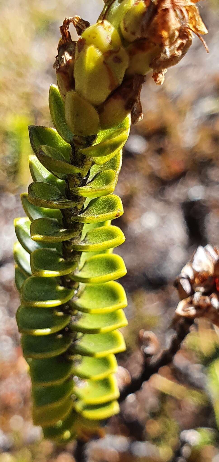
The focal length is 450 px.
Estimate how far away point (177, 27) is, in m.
0.055
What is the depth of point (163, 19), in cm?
5.4
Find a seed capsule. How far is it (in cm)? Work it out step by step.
Location: (99, 62)
Edge pixels: (94, 105), (105, 21)
Size in pixels = √((105 - 94)² + (105 - 21)²) = 85 px
True size ≈ 1.0 cm
Distance = focal length · true size / size in pixels = 450 · 1.0 / 85 = 5.3 cm
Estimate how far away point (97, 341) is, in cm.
9.3
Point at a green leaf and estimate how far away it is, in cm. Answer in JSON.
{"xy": [59, 114], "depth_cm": 6.7}
